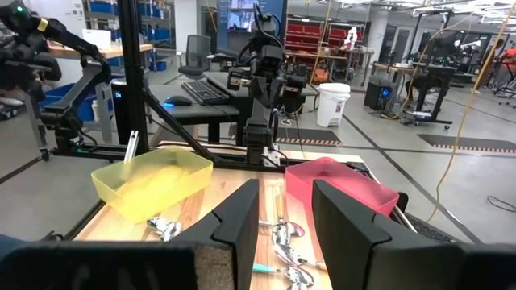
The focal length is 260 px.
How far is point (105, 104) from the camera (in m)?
2.057
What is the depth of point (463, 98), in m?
5.460
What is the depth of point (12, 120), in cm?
275.9
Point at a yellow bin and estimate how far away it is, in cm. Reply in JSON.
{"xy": [142, 185], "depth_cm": 70.6}
